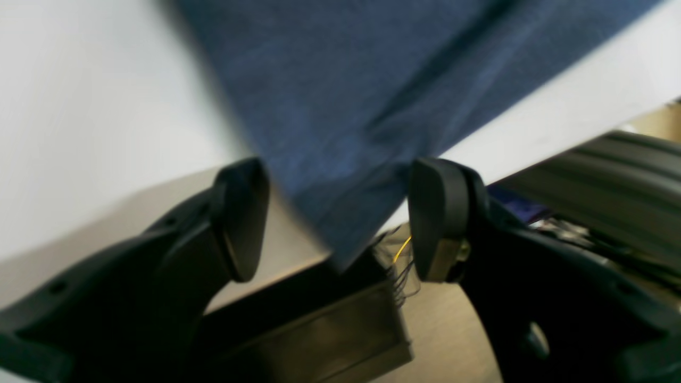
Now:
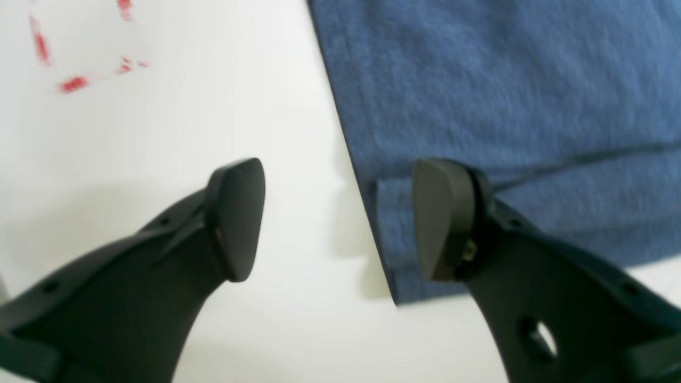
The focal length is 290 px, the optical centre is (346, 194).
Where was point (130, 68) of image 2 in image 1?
out of view
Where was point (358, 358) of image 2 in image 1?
out of view
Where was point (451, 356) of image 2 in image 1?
[81, 114]
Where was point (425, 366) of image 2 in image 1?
[39, 151]
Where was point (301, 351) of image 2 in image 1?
out of view
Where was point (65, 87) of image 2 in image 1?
out of view
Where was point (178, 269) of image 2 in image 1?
on the gripper
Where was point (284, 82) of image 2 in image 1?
out of view
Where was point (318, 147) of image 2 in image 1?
out of view
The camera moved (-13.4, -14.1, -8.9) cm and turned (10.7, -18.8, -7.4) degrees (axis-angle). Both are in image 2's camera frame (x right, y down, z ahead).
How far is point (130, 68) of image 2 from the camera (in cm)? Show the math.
Same point in image 1: out of view, so can't triangulate
Depth by eye ≈ 20.5 cm
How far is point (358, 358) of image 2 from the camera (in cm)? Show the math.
Same point in image 1: out of view, so can't triangulate
Depth by eye ≈ 23.7 cm
